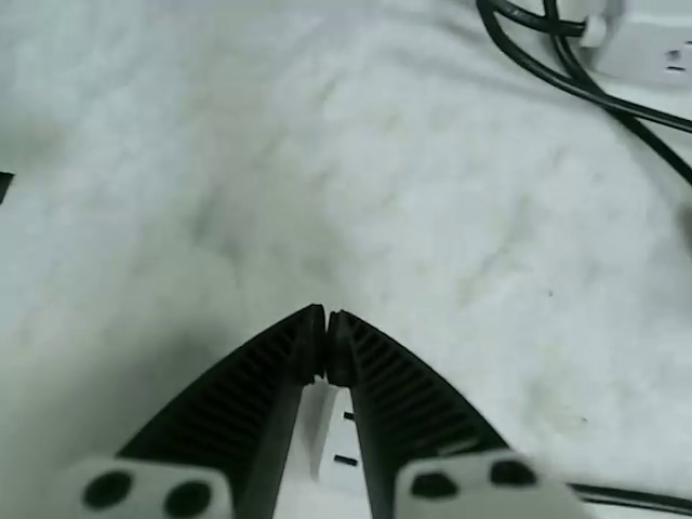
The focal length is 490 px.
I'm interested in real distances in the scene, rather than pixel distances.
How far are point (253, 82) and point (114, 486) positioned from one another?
5.87 inches

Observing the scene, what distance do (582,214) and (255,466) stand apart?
5.69 inches

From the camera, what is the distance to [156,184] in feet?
0.56

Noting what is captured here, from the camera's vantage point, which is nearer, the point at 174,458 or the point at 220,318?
the point at 174,458

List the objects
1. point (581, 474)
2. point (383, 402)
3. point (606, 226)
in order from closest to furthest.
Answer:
point (383, 402) < point (581, 474) < point (606, 226)

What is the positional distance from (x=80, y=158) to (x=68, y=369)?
2.88 inches

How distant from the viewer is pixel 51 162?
17.3 centimetres

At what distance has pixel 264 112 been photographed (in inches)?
7.11

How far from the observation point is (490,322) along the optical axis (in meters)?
0.17

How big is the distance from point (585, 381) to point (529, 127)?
9.3 centimetres

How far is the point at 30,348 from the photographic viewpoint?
157mm

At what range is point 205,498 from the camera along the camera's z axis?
0.07m

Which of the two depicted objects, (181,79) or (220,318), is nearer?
(220,318)

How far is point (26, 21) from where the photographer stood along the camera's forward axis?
7.32 inches

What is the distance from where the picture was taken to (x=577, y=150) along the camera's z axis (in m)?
0.18

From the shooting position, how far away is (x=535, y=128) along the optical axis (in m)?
0.18

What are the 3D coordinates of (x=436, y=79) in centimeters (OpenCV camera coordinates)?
(3.0, -6.9, 18.7)

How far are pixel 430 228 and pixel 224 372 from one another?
0.308 ft

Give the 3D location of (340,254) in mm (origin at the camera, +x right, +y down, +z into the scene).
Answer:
(-6, -2, 169)

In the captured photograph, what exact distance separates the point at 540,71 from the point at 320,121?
81 millimetres

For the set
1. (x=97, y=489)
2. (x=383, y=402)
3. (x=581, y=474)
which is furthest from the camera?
(x=581, y=474)

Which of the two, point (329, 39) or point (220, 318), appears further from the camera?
point (329, 39)

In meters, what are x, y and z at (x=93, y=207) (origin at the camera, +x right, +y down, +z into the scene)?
(-0.092, -0.018, 0.169)
